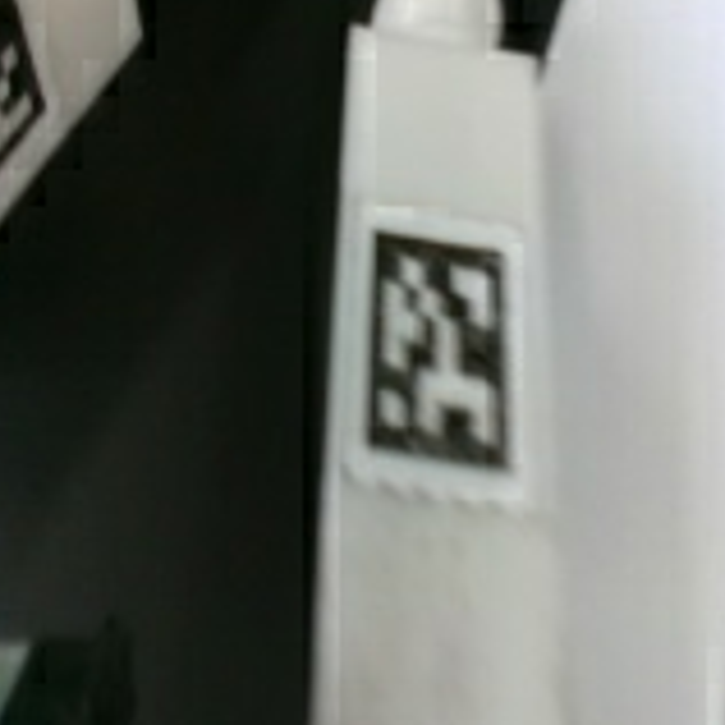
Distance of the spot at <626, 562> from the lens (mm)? 124mm.
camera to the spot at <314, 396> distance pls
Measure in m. 0.131m.
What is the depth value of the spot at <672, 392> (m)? 0.134m.
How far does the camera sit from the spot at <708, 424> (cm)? 13.2cm.
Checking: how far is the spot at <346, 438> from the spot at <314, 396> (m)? 0.036m.
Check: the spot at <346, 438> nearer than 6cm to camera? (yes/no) No.
